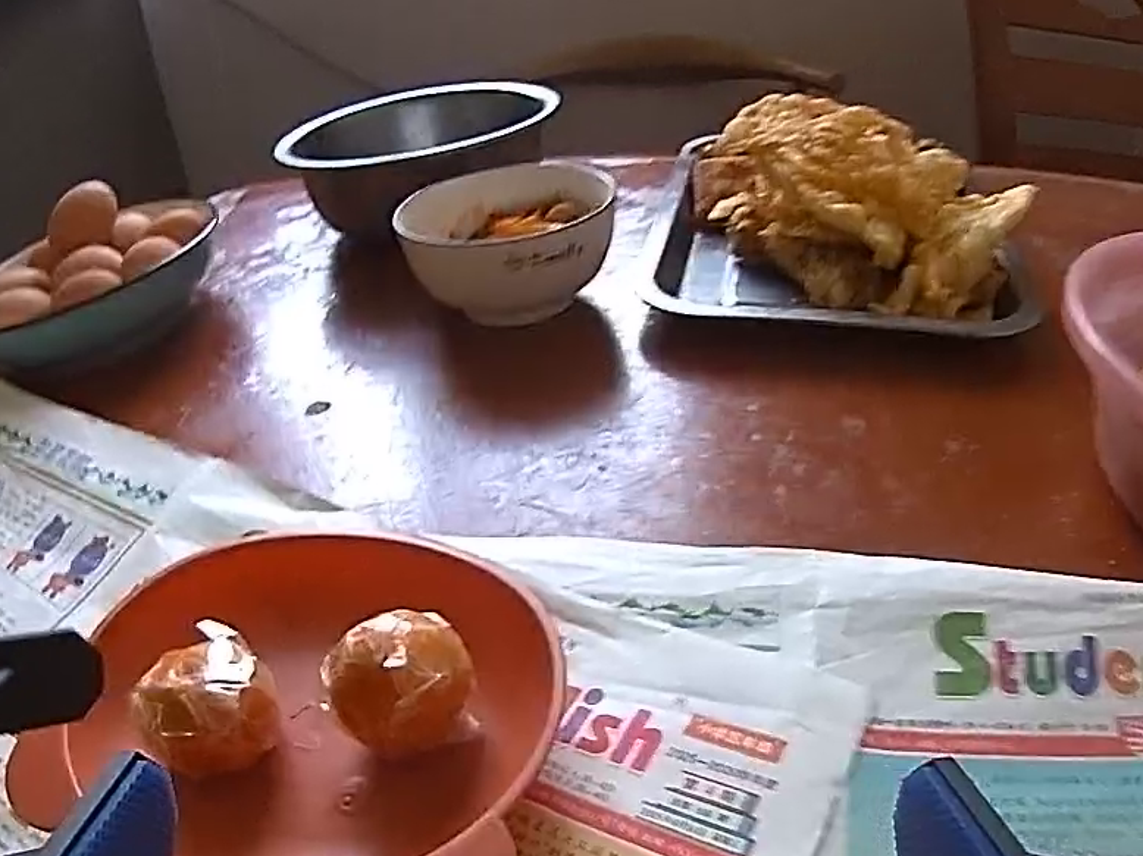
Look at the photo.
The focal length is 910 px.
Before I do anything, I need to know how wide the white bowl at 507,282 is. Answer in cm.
~10.2 cm.
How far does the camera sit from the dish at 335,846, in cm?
~23.5 cm.
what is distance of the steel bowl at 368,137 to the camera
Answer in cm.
~61.6 cm.
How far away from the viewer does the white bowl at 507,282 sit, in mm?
~423 mm.
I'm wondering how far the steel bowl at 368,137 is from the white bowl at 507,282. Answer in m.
~0.278 m.
